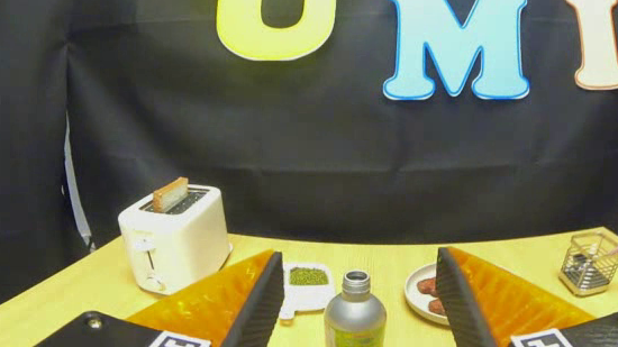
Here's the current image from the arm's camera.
closest to cam between the spot at [318, 44] and the small white dish at [307, 285]?
Answer:
The nearer one is the small white dish at [307, 285].
What's the depth to the round plate at [425, 292], in millimeters?
Answer:
Looks like 537 mm.
Range to the spot at [442, 60], in millimeters?
Answer:
It's roughly 718 mm from the lens.
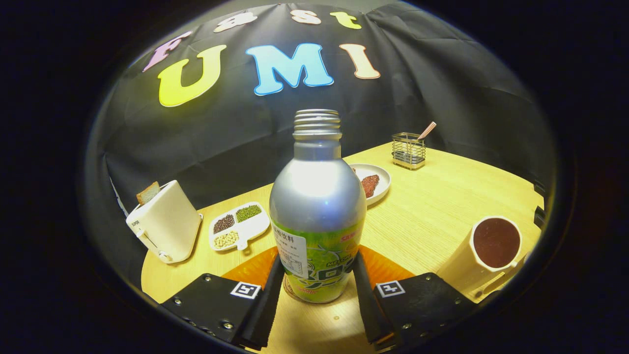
closest to cam between the wooden desk at [442, 201] and the round orange coaster at [288, 290]?
Answer:
The nearer one is the round orange coaster.
What's the depth to the spot at [253, 272], in millimeters?
Answer:
Looks like 91 mm.
Range to the green label at [331, 252], in millimeters?
Answer:
It's roughly 90 mm from the lens.
